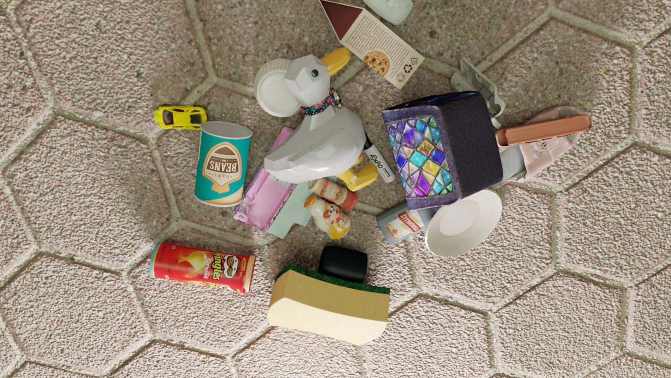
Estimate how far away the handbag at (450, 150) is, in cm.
91.0
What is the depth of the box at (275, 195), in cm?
102.2
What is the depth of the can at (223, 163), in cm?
96.0
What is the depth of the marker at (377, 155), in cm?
100.1
